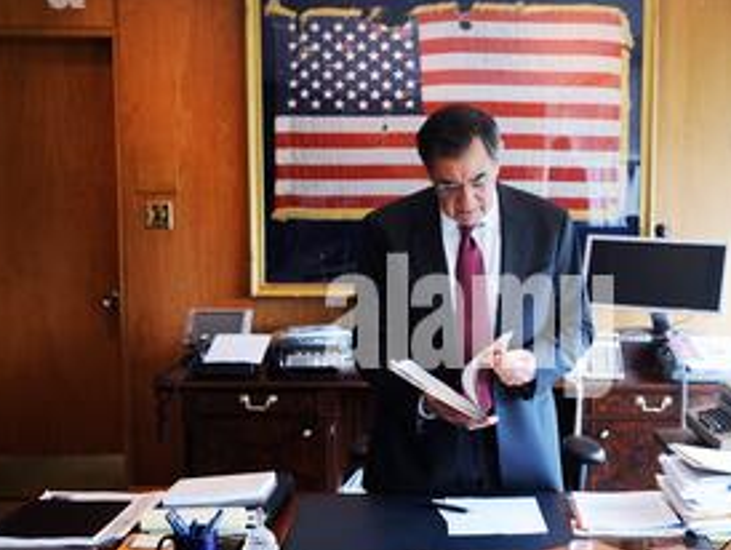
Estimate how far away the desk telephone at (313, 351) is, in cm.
450.8
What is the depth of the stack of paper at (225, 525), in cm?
244.5
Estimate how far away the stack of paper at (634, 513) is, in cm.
252.3
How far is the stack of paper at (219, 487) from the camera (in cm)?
262.1
